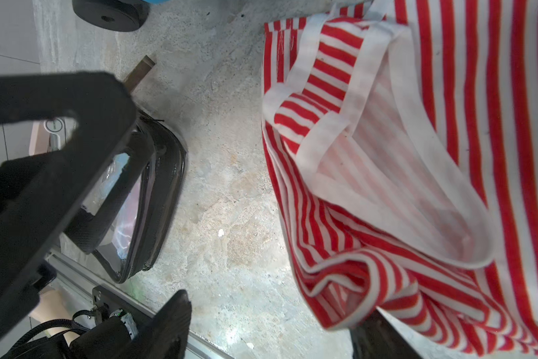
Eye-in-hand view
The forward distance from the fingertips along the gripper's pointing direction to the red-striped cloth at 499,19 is 2.9 inches.
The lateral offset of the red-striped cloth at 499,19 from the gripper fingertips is 4.9 inches to the right.
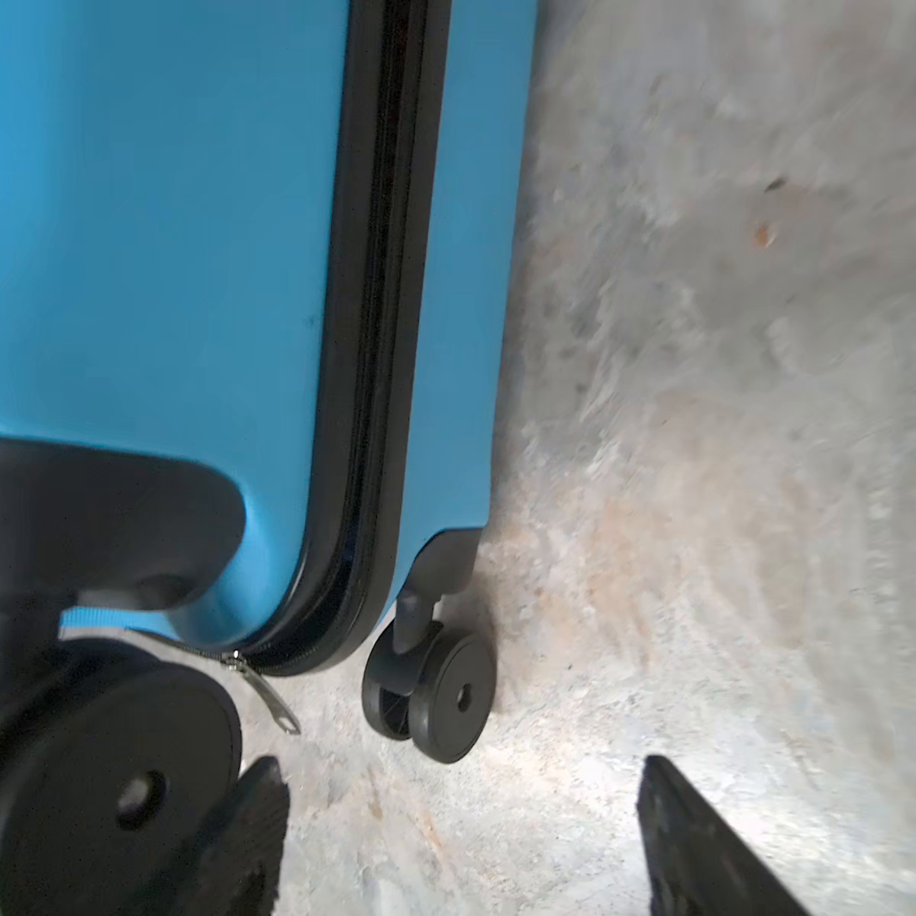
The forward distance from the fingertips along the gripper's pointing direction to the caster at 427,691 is 4.3 inches.
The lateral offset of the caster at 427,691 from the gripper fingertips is 0.3 inches to the left.
